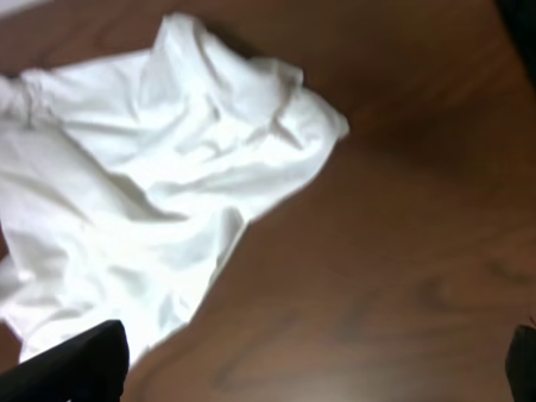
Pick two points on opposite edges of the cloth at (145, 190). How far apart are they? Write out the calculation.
Real size ~ 41.9 cm
Endpoints: (3, 230), (342, 136)
Apparent size = sqrt((342 - 3)**2 + (230 - 136)**2) = 352 px
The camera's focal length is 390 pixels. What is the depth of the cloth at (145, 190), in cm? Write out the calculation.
Distance from the camera = focal length * real size / apparent size = 390 * 41.9 / 352 = 46.4 cm
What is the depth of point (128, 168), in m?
0.456
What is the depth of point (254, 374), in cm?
40.5
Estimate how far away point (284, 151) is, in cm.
43.3
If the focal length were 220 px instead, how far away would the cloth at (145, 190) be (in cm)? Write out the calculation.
Distance from the camera = focal length * real size / apparent size = 220 * 41.9 / 352 = 26.2 cm
